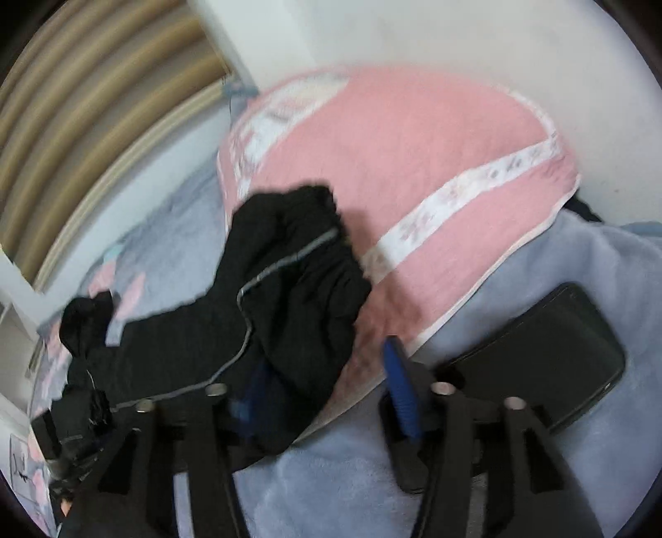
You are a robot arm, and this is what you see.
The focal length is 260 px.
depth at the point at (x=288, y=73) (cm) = 55
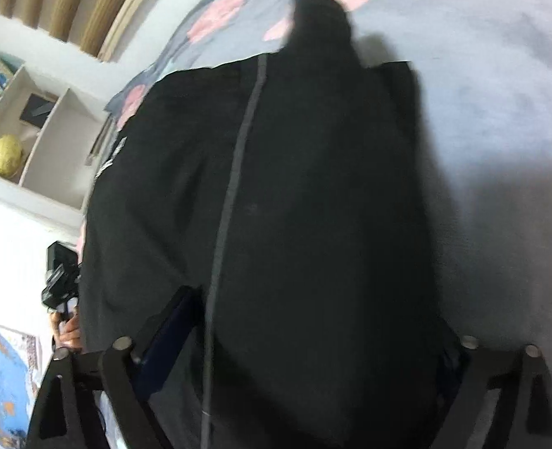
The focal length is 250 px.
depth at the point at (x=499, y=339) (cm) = 6
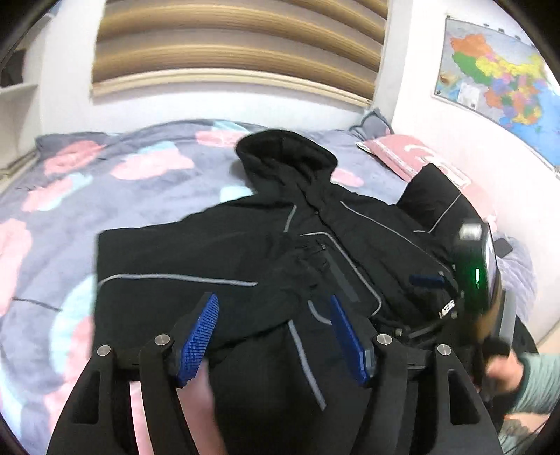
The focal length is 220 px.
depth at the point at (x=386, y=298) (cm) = 27
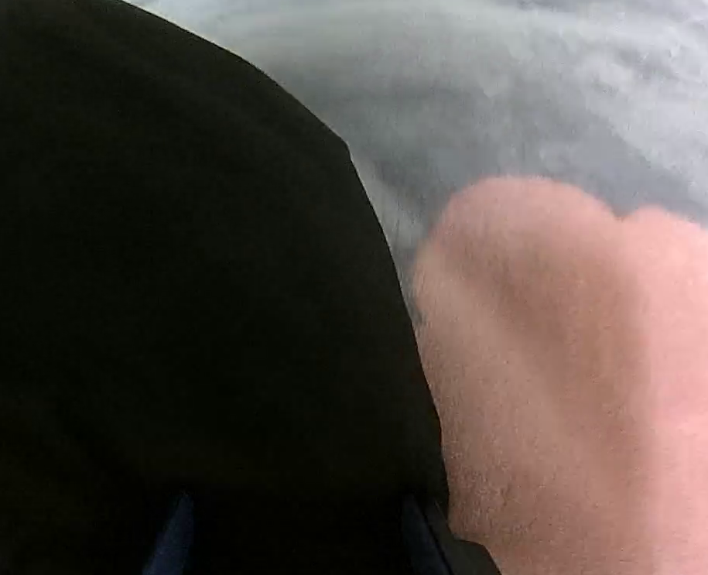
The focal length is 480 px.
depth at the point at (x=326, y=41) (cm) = 17
